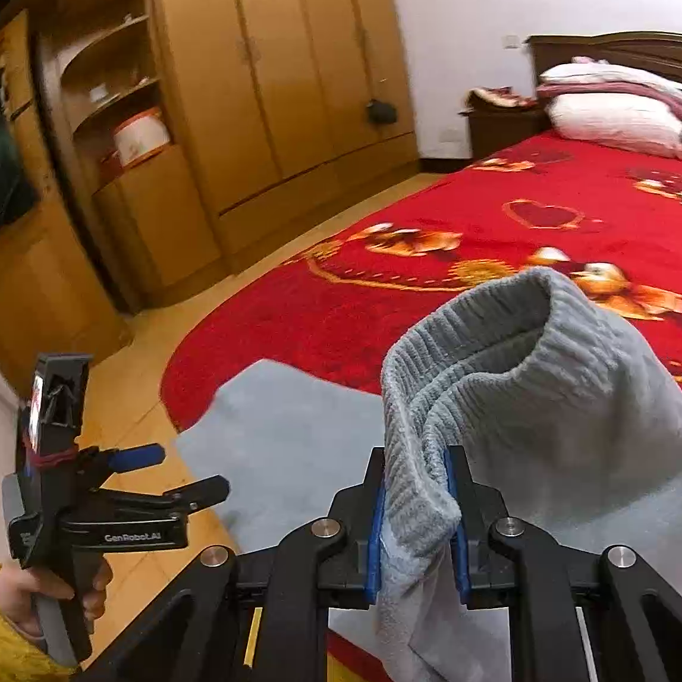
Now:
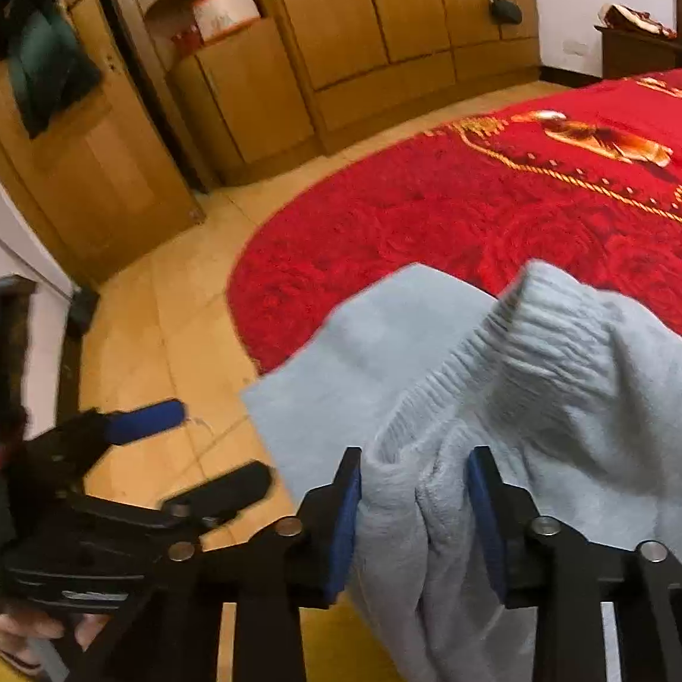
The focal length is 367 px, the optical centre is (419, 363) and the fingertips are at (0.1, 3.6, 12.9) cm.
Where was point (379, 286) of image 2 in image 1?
[242, 373]
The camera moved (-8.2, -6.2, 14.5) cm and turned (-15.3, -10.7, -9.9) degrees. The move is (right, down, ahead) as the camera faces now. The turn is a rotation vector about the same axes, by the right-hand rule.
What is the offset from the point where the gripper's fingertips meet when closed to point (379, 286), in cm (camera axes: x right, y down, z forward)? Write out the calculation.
Same point in image 1: (242, 373)
Lens distortion: too large to triangulate
Depth by eye ≈ 20.1 cm
Right of the camera = (x - centre x) × depth / focal length = (379 - 419) × 20.1 / 367 = -2.2 cm
Down from the camera = (y - centre y) × depth / focal length = (286 - 363) × 20.1 / 367 = -4.2 cm
Offset = (right, down, depth) - fingertips = (-2.2, -4.2, 20.1) - (0.1, 3.6, 12.9) = (-2.3, -7.8, 7.2) cm
Between the fingers? no
